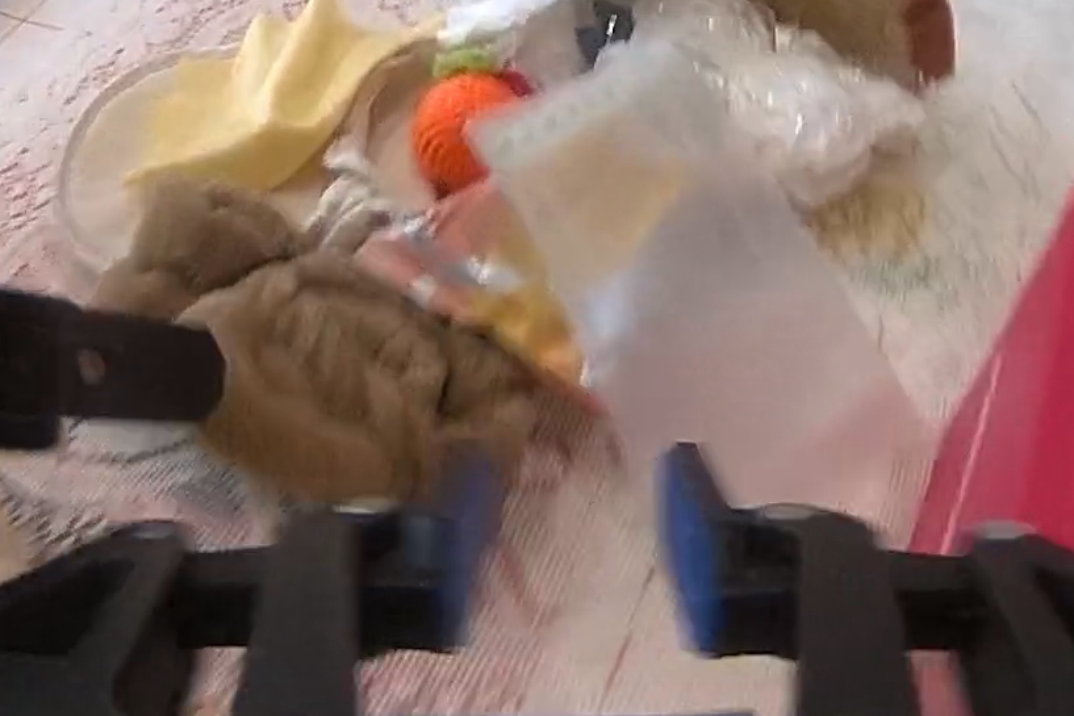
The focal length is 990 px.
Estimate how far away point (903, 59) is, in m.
0.33
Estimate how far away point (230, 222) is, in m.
0.27
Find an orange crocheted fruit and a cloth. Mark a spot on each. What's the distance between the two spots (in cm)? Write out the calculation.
Orange crocheted fruit: pixel (430, 125), depth: about 34.4 cm
Cloth: pixel (247, 120), depth: about 35.8 cm
Gap in the image plane: about 7.3 cm
Depth gap = 35.8 - 34.4 = 1.4 cm
Total distance = sqrt(gap in the image plane^2 + depth gap^2) = sqrt(7.3^2 + 1.4^2) = 7.4 cm
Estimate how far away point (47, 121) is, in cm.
39.4
